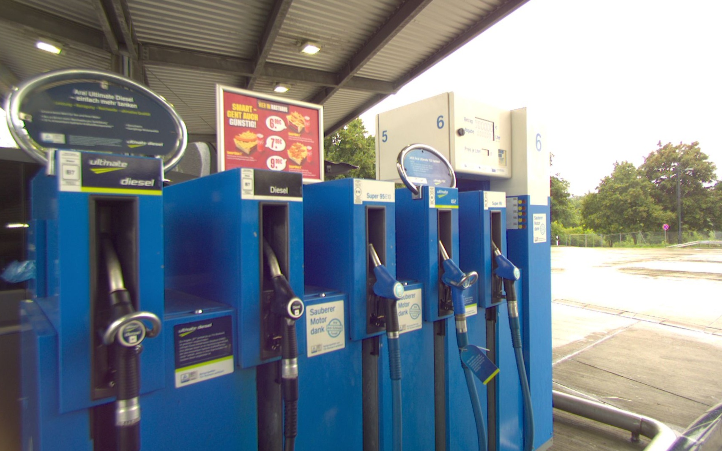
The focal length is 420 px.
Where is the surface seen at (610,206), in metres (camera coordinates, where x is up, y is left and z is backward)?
(2.21, -29.98, -50.88)

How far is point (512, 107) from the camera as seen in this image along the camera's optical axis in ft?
6.85

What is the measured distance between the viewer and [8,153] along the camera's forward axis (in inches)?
74.7

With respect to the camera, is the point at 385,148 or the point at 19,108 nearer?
the point at 385,148

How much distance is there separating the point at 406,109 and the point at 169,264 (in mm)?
1491

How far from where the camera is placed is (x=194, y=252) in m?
2.27

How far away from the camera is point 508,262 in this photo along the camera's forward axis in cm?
1974

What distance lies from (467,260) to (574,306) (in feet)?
38.9

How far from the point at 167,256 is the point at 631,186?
58919 millimetres

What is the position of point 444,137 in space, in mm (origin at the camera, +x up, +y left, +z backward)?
(406, -401, -2014)

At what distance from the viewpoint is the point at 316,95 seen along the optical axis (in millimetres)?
1450

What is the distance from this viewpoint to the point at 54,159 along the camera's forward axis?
202 centimetres

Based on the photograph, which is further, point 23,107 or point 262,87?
point 23,107

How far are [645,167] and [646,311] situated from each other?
168 feet

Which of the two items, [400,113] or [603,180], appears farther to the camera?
[603,180]

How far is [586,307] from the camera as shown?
8.24 m

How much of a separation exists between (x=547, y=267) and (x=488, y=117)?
17.0 meters

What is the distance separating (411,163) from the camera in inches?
69.7

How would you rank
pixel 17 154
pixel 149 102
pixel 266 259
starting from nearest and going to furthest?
pixel 149 102 → pixel 17 154 → pixel 266 259

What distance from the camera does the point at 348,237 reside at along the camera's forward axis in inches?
80.2

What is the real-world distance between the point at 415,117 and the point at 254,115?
102 centimetres

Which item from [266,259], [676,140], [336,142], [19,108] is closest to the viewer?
[336,142]

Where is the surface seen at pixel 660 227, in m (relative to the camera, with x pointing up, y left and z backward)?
(-0.27, -34.58, -48.79)
